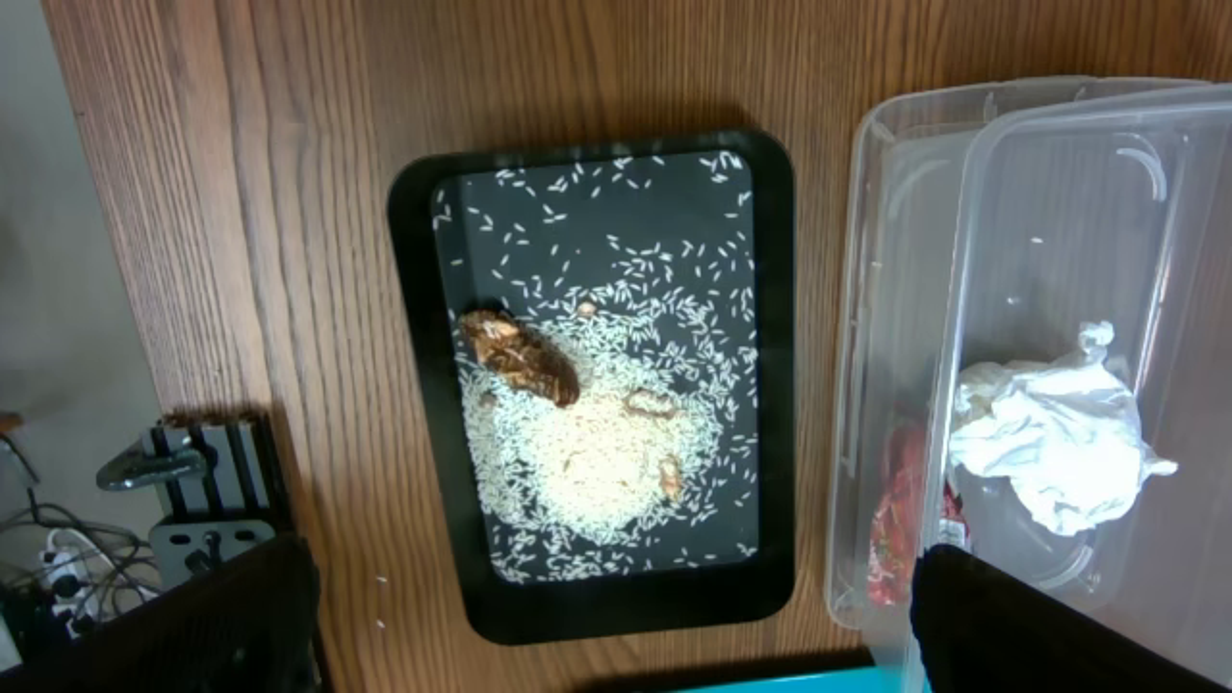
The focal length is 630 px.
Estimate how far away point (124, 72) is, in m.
0.29
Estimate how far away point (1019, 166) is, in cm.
32.1
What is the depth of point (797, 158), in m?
0.32
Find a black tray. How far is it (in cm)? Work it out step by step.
Pixel: (434, 385)
Edge pixels: (424, 405), (796, 372)
Size in pixels = √((796 − 424)² + (405 − 372)²) = 373 px
Actual size ≈ 20.9 cm
Distance from the camera = focal length × actual size / size in pixels = 630 × 20.9 / 373 = 35.3 cm
